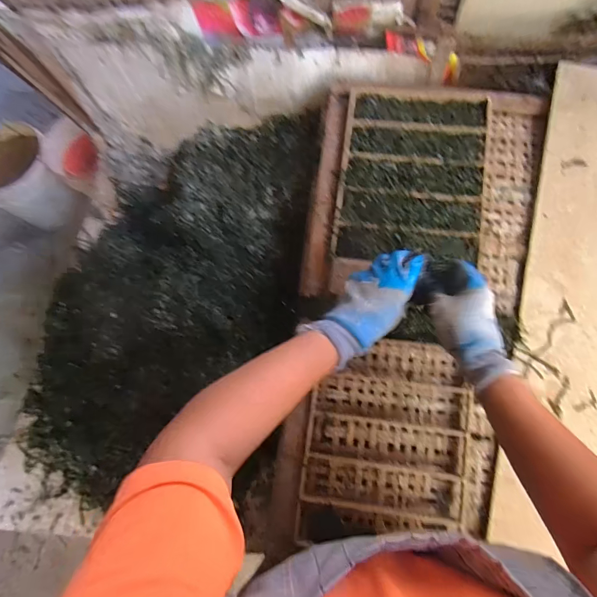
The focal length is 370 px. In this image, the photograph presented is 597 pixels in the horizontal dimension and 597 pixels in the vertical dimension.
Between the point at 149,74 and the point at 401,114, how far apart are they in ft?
1.625

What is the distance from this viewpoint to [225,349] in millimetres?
614

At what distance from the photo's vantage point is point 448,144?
0.583 meters

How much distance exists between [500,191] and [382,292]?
0.319m

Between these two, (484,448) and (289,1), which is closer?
(484,448)

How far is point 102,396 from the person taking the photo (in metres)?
0.598

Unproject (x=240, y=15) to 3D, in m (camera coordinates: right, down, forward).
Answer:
(-0.096, -0.494, 0.654)

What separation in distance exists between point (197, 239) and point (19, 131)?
1.292 m

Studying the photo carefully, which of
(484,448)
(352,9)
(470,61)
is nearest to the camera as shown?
(484,448)

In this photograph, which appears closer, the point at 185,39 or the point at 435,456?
the point at 435,456

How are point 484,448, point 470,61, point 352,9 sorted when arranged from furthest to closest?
point 470,61
point 352,9
point 484,448

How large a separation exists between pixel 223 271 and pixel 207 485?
16.65 inches

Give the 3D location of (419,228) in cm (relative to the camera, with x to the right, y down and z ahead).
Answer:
(19.5, -11.1, 57.1)

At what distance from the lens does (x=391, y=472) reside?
544mm

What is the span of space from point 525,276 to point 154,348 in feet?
1.888

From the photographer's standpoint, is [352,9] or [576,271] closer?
[576,271]

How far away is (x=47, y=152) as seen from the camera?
1.408 m

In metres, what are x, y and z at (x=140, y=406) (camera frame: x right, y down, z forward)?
(-0.233, 0.162, 0.589)

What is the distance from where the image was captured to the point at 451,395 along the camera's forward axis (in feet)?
1.778

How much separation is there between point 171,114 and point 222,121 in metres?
0.129

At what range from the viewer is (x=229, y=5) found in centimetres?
64.2

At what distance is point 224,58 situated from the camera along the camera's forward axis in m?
0.687

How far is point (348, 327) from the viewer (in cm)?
43.5
